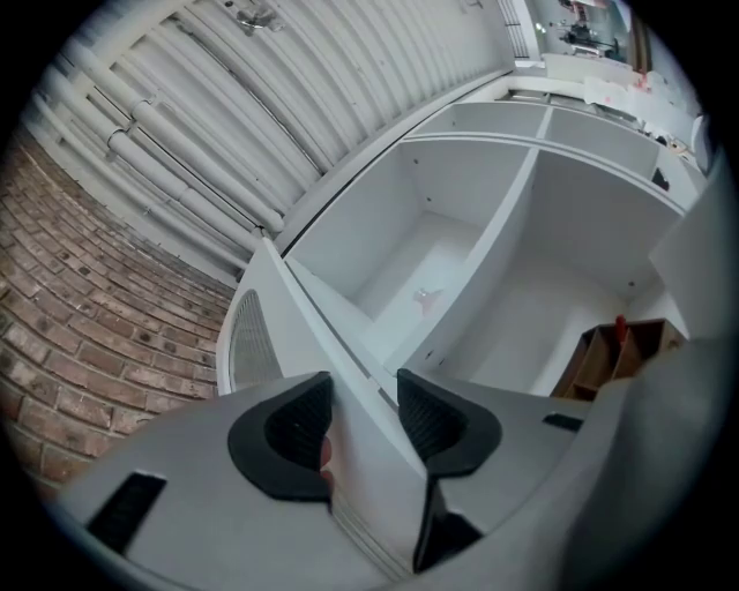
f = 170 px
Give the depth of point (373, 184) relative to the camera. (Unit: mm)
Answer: approximately 384 mm
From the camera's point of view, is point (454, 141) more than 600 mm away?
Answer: no
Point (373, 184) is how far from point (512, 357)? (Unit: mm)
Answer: approximately 487 mm
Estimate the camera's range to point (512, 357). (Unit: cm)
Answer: approximately 27.1 cm
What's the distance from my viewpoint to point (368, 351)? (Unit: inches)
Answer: approximately 6.6 in
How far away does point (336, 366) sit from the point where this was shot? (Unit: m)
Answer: approximately 0.101 m
